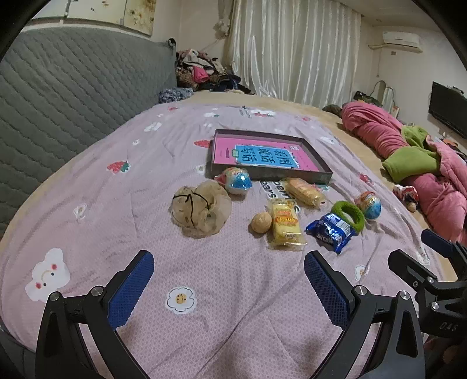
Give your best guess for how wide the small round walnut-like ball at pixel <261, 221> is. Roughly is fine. 3 cm
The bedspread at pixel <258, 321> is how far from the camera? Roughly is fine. 17 cm
